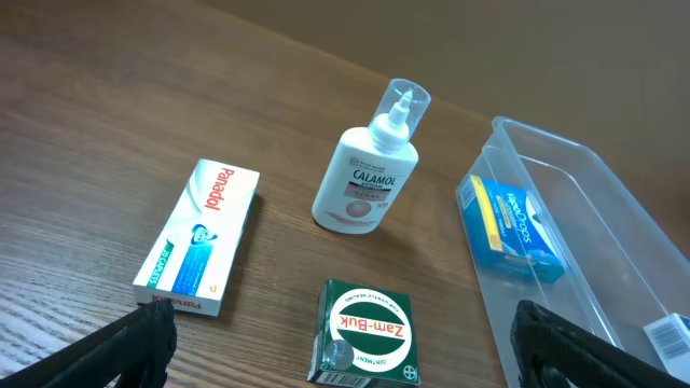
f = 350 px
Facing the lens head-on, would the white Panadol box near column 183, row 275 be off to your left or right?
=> Right.
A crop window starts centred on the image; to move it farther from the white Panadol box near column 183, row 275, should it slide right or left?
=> Right.
